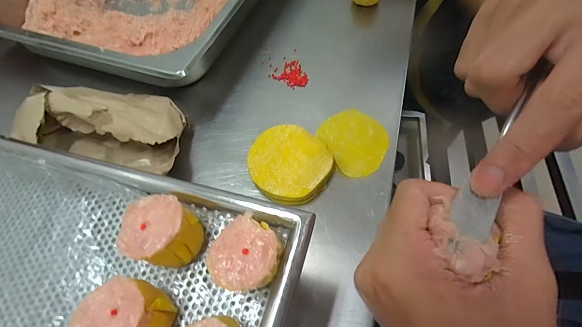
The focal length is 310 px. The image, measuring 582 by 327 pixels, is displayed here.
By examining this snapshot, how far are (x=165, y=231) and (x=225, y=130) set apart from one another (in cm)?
18.5

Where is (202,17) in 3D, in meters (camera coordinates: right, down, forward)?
(-0.104, -0.171, 0.362)

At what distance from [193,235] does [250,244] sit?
43 millimetres

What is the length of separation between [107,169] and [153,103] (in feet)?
0.44

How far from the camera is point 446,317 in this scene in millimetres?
129

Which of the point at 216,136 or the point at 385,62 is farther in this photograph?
the point at 385,62

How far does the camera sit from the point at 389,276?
5.42 inches

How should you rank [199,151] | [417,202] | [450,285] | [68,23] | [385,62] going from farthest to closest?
[385,62], [68,23], [199,151], [417,202], [450,285]

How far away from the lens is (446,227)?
139mm

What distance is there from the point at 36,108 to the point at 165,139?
0.13 meters

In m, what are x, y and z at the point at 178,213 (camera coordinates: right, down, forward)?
(-0.060, 0.027, 0.166)

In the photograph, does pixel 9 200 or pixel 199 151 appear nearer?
pixel 9 200

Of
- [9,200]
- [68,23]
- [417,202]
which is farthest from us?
[68,23]

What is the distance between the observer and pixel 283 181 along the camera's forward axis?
0.28m

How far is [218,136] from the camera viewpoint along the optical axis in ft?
1.08

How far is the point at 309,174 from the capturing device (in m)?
0.28

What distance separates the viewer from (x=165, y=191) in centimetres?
18.9

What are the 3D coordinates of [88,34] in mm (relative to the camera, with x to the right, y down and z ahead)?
(-254, -163, 388)

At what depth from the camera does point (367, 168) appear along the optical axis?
0.29 m

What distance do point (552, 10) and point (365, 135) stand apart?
18.4 cm

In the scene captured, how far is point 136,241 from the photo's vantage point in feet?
0.53

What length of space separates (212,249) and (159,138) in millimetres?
166

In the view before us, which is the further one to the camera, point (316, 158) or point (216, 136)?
point (216, 136)
